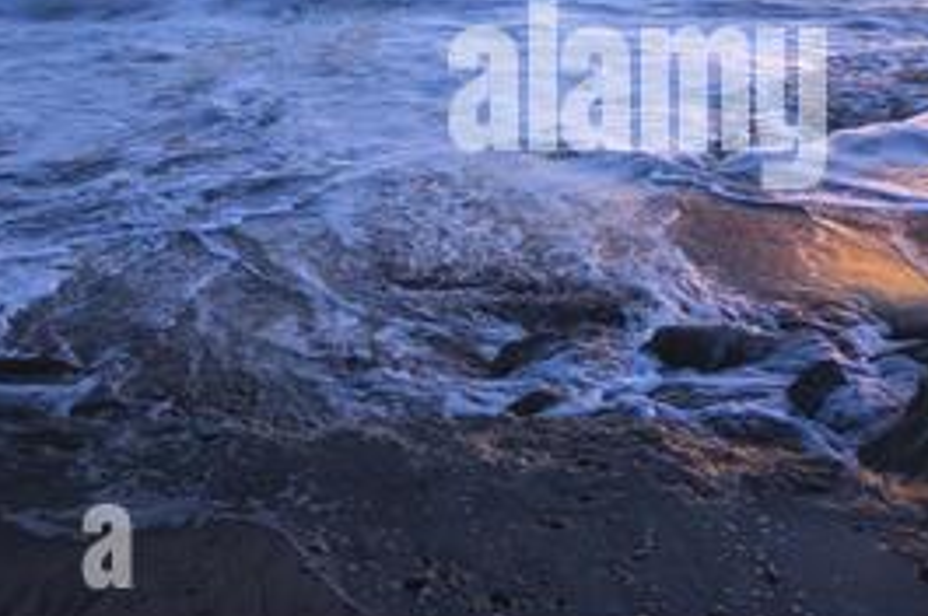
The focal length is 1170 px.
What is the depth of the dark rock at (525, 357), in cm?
466.4
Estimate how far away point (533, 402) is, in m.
4.254
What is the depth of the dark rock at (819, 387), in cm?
433.2
